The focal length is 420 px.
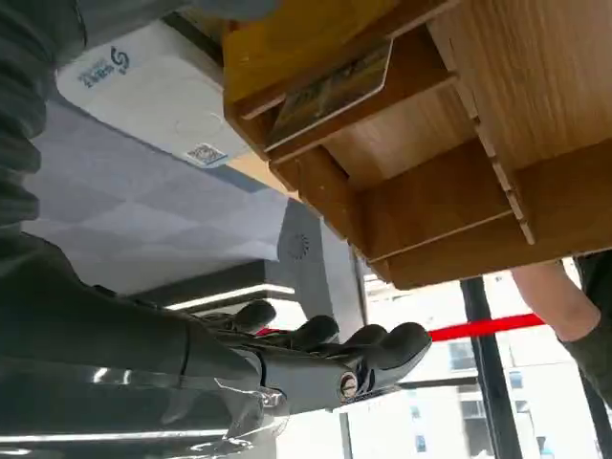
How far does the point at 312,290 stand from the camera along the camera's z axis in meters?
1.384

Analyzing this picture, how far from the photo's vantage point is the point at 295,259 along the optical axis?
4.803 feet

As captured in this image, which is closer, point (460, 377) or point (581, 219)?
point (581, 219)

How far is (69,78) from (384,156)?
184mm

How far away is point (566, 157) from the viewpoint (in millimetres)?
241

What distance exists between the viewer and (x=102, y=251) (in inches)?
113.24

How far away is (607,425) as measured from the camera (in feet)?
8.670

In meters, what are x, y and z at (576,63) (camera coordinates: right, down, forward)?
(0.133, -0.082, 0.198)

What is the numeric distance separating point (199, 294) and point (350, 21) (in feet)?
11.240

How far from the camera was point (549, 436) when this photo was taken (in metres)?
2.801

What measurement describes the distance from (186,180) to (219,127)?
6.029ft

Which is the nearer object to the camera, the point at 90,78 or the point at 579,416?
the point at 90,78

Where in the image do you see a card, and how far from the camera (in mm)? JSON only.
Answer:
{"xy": [333, 92], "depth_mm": 157}

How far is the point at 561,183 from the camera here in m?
0.239

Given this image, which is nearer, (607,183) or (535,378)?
(607,183)

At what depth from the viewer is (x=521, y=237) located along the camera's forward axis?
0.247 m

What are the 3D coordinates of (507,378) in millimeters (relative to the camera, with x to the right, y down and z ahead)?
(1491, 1102, 2994)

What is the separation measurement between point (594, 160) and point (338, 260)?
49.46 inches
